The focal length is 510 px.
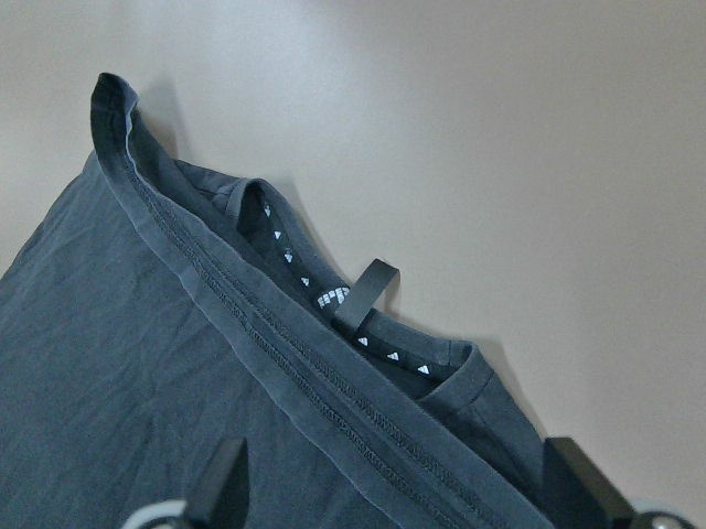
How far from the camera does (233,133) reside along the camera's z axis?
41.6cm

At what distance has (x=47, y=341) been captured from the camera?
1.315ft

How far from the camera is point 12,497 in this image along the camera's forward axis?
0.365m

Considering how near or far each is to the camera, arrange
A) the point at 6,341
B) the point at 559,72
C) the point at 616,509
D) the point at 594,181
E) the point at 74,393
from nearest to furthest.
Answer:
the point at 616,509 < the point at 594,181 < the point at 559,72 < the point at 74,393 < the point at 6,341

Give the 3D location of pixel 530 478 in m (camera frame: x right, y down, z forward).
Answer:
(0.084, 0.103, 0.242)

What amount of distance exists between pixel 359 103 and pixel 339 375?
0.642 ft

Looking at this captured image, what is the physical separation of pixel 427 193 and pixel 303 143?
4.41 inches

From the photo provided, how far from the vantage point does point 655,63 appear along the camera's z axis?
0.925 feet

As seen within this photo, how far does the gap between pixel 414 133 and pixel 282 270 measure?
0.124m

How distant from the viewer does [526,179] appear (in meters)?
0.291

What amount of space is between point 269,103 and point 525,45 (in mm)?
197

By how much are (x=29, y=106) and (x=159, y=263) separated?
13.42 inches

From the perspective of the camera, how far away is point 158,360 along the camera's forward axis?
0.349m

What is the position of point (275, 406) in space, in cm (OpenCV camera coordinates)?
(-4.7, 8.5, 30.3)

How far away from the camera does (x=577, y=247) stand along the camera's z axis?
0.266 m

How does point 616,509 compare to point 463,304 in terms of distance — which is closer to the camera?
point 616,509

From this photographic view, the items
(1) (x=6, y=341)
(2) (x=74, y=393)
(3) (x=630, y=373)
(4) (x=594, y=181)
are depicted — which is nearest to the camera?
(3) (x=630, y=373)

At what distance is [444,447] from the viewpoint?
25.5 cm

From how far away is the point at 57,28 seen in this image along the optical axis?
604 millimetres

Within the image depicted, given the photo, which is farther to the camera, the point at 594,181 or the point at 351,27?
the point at 351,27

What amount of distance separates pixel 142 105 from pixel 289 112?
186 millimetres

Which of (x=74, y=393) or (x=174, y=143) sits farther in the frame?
(x=174, y=143)

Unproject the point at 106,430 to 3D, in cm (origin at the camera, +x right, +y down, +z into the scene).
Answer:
(-17.0, 11.5, 34.9)
